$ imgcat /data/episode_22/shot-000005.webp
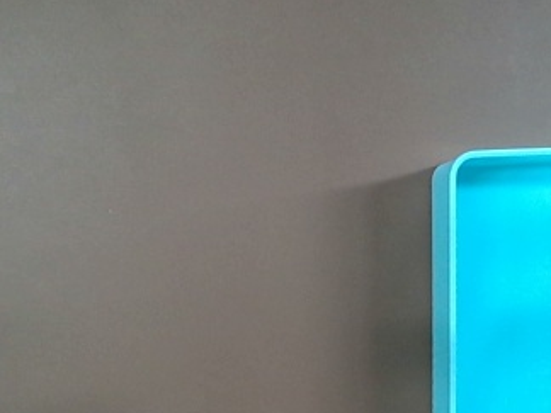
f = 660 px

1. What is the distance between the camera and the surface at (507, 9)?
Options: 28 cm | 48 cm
48 cm
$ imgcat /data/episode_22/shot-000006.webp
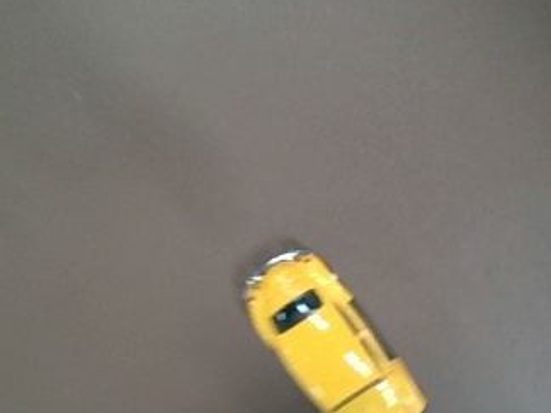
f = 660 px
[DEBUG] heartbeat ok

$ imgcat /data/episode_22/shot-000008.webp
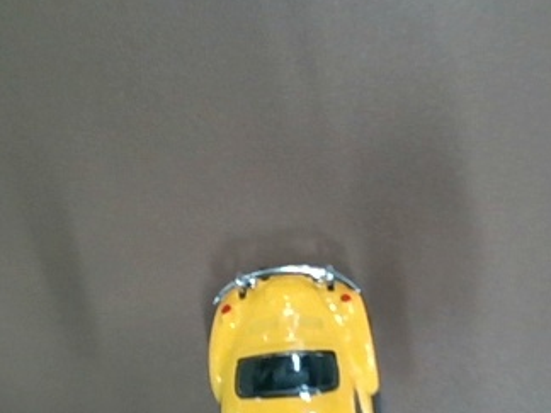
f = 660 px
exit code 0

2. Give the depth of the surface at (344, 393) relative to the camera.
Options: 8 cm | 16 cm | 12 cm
16 cm
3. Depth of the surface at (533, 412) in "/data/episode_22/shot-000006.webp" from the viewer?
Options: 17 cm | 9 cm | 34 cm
34 cm
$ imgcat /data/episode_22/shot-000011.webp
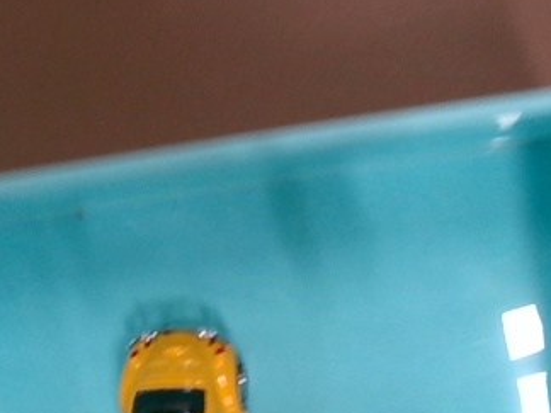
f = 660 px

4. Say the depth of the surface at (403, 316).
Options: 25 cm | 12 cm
25 cm
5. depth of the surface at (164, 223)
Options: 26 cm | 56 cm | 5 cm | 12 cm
26 cm
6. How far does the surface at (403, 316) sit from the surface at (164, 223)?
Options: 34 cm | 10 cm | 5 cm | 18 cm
10 cm
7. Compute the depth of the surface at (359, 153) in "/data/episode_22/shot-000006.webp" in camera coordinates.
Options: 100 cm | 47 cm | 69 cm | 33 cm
33 cm
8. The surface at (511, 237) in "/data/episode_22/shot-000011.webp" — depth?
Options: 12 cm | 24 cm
24 cm
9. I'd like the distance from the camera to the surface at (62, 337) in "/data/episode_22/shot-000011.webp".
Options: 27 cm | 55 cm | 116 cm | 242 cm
27 cm
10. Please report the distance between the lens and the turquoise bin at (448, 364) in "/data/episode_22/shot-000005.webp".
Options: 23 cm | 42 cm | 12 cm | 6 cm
42 cm
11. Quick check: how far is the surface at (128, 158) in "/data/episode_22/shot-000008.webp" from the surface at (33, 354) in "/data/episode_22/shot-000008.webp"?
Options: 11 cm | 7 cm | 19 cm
7 cm
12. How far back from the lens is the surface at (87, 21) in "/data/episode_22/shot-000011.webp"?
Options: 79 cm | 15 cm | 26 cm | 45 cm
26 cm
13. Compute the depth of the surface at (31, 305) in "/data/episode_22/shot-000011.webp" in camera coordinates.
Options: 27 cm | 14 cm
27 cm
